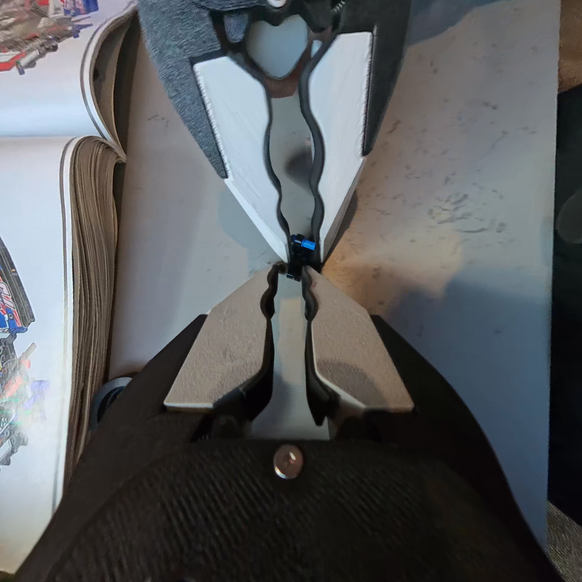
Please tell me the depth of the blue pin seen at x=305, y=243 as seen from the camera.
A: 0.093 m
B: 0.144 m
B
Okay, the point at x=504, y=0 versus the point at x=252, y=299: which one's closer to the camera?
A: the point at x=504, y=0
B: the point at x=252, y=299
B
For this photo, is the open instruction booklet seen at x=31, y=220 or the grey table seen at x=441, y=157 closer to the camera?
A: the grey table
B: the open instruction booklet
B
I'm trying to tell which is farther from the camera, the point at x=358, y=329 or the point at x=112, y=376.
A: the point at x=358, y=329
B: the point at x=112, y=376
B
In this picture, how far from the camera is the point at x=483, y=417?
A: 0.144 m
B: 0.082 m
A
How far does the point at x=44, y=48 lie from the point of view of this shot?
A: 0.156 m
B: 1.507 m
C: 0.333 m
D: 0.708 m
A
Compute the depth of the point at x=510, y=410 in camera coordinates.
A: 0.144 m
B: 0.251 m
A
